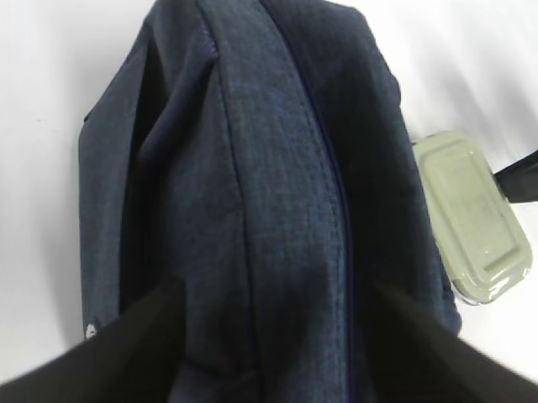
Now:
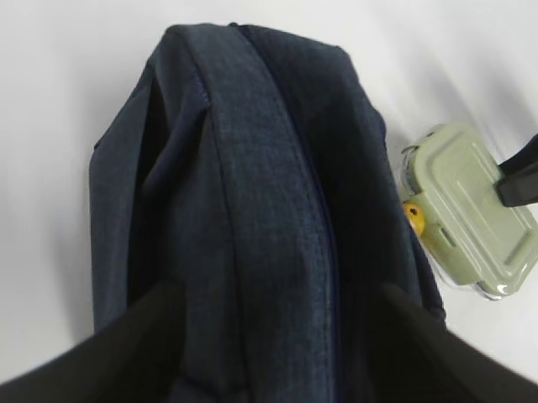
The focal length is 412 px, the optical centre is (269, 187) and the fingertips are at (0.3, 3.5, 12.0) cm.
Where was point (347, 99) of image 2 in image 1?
[363, 62]
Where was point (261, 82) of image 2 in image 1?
[271, 40]
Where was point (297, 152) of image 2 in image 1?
[309, 116]
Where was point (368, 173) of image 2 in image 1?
[386, 141]
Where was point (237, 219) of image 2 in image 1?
[247, 182]
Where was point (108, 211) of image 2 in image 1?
[100, 185]
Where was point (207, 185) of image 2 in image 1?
[213, 145]
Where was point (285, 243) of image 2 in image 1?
[298, 211]
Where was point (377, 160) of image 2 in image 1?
[395, 127]
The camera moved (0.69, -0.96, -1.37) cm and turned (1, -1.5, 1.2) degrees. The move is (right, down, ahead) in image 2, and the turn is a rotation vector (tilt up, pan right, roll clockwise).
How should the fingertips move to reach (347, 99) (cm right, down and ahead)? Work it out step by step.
Same point in image 1: (363, 62)
Lens distortion: small
With the camera's turn undone = (363, 62) rotated by (-1, 1.5, -1.2) degrees = (371, 67)
Shift in y = 67 - 99 = -32 px
Pixels from centre = 67 - 187 = -120 px
Depth = (focal length * move down - pixels from centre * move ahead) / shift = (412 * (-0.96) - (-120) * (-1.37)) / (-32) = (-395.52 - 164.4) / (-32) = -559.92 / (-32) = 17.5 cm
Right of the camera = (x - centre x) * depth / focal length = (347 - 269) * 17.5 / 412 = 3.3 cm
Down from the camera = (y - centre y) * depth / focal length = (99 - 187) * 17.5 / 412 = -3.7 cm
Offset = (right, down, depth) - fingertips = (3.3, -3.7, 17.5) - (0.3, 3.5, 12.0) = (3.0, -7.2, 5.5) cm
Between the fingers? no
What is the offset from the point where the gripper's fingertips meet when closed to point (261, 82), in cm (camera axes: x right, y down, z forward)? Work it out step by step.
Same point in image 1: (271, 40)
Lens distortion: small
With the camera's turn undone = (271, 40) rotated by (-1, 1.5, -1.2) degrees = (279, 48)
Shift in y = 48 - 82 = -34 px
Pixels from centre = 48 - 187 = -139 px
Depth = (focal length * move down - pixels from centre * move ahead) / shift = (412 * (-0.96) - (-139) * (-1.37)) / (-34) = (-395.52 - 190.43) / (-34) = -585.95 / (-34) = 17.2 cm
Right of the camera = (x - centre x) * depth / focal length = (261 - 269) * 17.2 / 412 = -0.3 cm
Down from the camera = (y - centre y) * depth / focal length = (82 - 187) * 17.2 / 412 = -4.4 cm
Offset = (right, down, depth) - fingertips = (-0.3, -4.4, 17.2) - (0.3, 3.5, 12.0) = (-0.6, -7.9, 5.2) cm
Between the fingers? no
